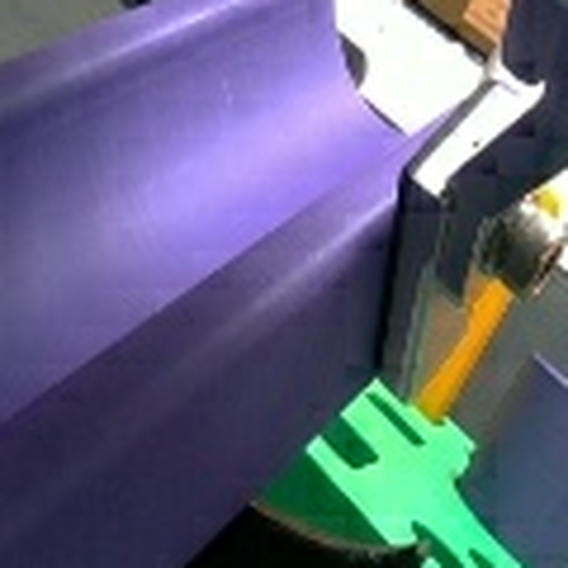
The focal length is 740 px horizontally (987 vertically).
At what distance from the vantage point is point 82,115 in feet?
0.378

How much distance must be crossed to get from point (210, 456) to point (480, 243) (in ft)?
0.148

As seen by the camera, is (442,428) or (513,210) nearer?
(513,210)

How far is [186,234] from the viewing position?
0.123 m

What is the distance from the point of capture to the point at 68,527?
8.2 centimetres

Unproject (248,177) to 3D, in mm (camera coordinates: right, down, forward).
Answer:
(-6, -14, 131)

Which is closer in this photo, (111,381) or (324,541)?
(111,381)

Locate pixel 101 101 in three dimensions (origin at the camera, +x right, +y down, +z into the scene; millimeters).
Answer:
(-29, -21, 117)

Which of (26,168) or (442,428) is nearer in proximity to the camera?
(26,168)

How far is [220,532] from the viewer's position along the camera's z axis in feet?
0.388

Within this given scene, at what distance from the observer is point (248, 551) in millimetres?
116

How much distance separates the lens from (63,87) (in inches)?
4.46

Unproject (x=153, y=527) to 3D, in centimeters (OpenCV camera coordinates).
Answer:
(-1.7, 2.4, 9.3)

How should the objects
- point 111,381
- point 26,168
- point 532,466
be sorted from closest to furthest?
point 111,381, point 26,168, point 532,466

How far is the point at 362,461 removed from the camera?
254 mm

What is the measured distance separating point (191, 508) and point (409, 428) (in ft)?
0.788

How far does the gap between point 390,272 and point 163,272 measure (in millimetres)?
36

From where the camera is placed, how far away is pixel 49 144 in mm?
111

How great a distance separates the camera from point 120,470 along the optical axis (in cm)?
8.5

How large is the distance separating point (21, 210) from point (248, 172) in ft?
0.134

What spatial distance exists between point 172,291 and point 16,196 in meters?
0.026

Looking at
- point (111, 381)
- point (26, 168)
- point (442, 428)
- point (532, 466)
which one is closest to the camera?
point (111, 381)

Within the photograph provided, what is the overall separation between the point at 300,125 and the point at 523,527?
6.97 inches
